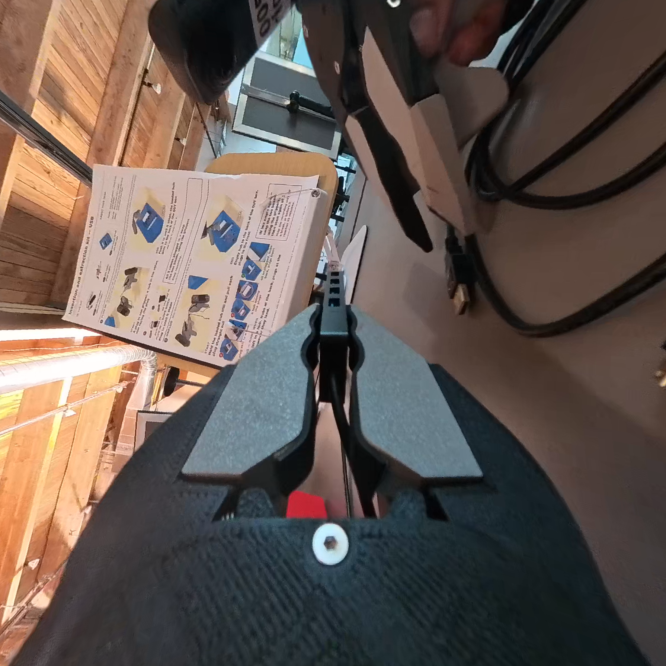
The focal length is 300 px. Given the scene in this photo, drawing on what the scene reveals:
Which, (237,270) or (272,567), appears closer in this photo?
(272,567)

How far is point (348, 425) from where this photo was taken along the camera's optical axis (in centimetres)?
10.1

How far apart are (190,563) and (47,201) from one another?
4.579 meters

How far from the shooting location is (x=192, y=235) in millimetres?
466

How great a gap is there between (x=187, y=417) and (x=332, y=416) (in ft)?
1.089

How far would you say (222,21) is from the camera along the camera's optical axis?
144 mm

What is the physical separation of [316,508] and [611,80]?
0.362 m

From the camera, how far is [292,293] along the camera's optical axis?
14.57 inches

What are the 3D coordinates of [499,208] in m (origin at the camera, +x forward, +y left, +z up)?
(0.163, -0.090, 0.067)

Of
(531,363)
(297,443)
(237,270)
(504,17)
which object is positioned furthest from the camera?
(237,270)

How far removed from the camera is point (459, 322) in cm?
17.2

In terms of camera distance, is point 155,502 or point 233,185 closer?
point 155,502

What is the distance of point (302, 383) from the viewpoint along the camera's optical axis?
0.087m

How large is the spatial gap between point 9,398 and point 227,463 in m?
4.775

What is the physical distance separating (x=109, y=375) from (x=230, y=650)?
589.7 centimetres

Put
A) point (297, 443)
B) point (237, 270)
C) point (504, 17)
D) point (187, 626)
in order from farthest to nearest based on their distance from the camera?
1. point (237, 270)
2. point (504, 17)
3. point (297, 443)
4. point (187, 626)

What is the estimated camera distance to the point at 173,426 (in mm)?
75

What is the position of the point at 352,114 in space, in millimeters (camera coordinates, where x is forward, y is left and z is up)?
(187, -12, 135)

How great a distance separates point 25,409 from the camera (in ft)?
11.263

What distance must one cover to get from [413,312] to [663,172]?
0.154m

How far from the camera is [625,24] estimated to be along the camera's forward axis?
0.378ft

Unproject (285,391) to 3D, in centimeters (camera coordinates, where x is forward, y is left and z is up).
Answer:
(8.4, 1.4, -1.7)

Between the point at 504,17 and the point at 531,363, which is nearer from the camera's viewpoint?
the point at 531,363
